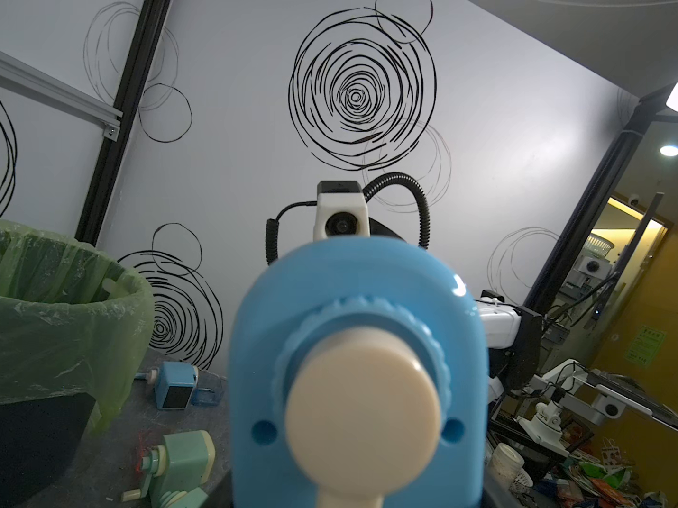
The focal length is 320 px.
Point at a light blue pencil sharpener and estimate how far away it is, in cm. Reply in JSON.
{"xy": [359, 364], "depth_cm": 5.6}
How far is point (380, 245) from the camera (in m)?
0.069
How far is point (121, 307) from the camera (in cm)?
34.4
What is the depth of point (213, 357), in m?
0.795
